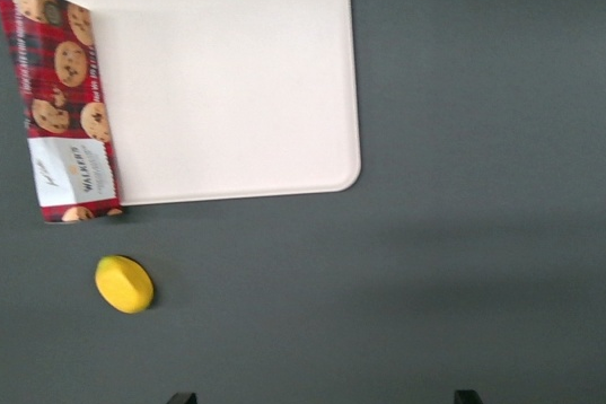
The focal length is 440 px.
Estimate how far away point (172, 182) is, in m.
0.559
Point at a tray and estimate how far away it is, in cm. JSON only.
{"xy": [228, 71], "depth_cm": 52.0}
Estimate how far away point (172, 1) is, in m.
0.499
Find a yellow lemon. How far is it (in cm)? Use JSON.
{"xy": [124, 286], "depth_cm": 57.0}
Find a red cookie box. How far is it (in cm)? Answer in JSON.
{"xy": [50, 32], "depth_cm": 44.8}
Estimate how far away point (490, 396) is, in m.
0.644
